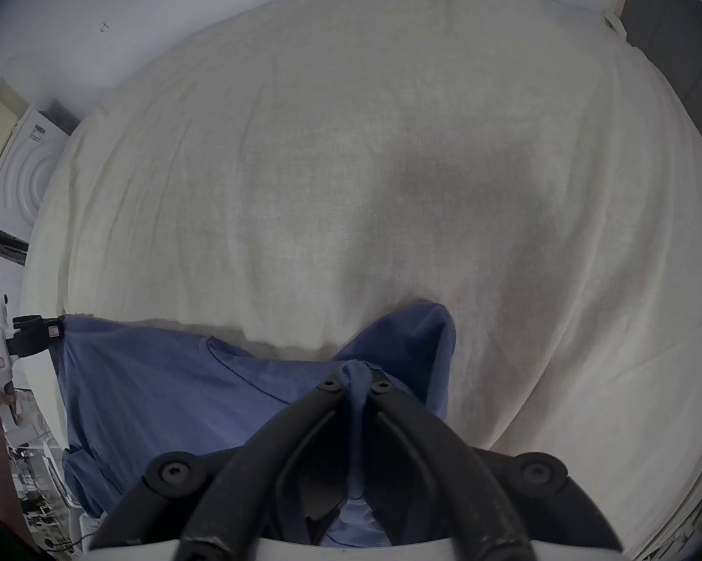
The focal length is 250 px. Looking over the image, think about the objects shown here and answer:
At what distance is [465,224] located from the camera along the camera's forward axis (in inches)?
5.69

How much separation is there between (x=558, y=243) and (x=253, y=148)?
0.25 m

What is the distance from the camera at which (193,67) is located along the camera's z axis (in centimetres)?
28.4

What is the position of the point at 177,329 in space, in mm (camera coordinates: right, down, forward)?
(-143, 43, 176)

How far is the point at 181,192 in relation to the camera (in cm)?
20.3

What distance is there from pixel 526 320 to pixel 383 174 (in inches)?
5.20

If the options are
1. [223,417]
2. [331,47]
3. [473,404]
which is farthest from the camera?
[331,47]

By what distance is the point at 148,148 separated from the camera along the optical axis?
242mm

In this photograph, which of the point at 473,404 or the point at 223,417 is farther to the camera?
the point at 223,417

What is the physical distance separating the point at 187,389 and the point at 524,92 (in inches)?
15.16

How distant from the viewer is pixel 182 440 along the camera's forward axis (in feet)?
0.51

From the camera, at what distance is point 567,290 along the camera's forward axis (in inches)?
4.71

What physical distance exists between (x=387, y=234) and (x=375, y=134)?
0.275ft

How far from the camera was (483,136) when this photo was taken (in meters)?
0.15

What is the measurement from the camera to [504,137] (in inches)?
5.82

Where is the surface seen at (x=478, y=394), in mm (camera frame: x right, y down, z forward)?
(73, 67, 126)

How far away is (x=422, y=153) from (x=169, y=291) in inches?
9.23

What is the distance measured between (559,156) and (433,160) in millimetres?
107

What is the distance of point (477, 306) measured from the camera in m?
0.14

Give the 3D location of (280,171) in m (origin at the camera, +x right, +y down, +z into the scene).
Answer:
(-0.056, -0.085, 0.181)

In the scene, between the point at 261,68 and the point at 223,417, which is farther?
the point at 261,68

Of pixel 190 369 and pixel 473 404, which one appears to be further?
pixel 190 369

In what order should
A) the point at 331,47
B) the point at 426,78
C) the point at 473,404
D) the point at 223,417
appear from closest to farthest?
the point at 473,404, the point at 223,417, the point at 426,78, the point at 331,47
